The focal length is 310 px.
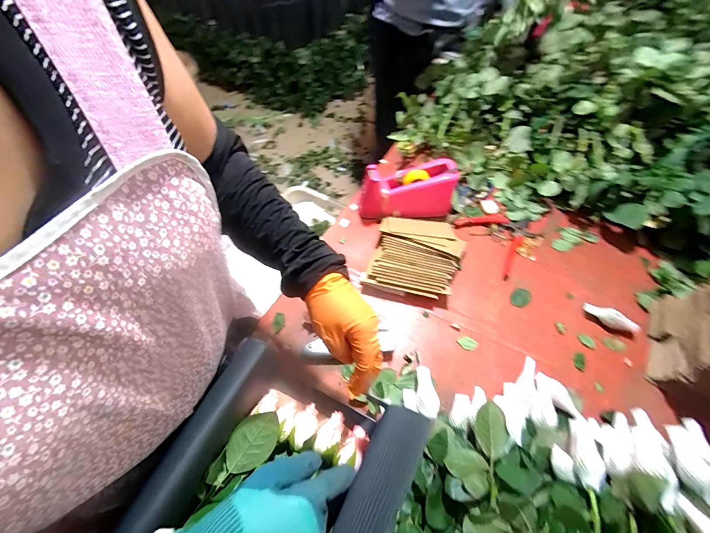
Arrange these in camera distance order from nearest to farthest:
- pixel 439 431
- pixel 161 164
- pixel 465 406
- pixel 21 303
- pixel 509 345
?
1. pixel 21 303
2. pixel 161 164
3. pixel 439 431
4. pixel 465 406
5. pixel 509 345

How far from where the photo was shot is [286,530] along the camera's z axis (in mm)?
253

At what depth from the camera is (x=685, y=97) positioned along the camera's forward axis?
24.16 inches

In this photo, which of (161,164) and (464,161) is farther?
(464,161)

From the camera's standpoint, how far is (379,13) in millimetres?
999

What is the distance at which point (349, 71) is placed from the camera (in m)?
2.14

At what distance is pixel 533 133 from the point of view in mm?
772

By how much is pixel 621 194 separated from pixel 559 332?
358mm

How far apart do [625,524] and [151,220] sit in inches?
21.57

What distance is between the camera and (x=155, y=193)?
0.21 meters

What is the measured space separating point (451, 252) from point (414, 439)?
0.40m

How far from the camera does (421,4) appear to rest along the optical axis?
3.144 feet

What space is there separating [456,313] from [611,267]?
348 mm

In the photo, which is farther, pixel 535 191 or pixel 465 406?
pixel 535 191

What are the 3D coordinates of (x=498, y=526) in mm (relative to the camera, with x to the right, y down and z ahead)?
(160, 290, 351)

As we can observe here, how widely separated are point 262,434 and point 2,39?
1.182 ft

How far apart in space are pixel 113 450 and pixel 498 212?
29.24 inches

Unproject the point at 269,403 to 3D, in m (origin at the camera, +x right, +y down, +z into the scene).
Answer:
(-0.103, 0.166, 0.380)

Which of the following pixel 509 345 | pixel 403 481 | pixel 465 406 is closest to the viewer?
pixel 403 481

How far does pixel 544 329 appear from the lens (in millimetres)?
570

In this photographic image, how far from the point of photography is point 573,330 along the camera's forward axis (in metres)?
0.57

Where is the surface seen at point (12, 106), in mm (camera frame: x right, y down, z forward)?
(-161, -75, 148)

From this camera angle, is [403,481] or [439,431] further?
[439,431]
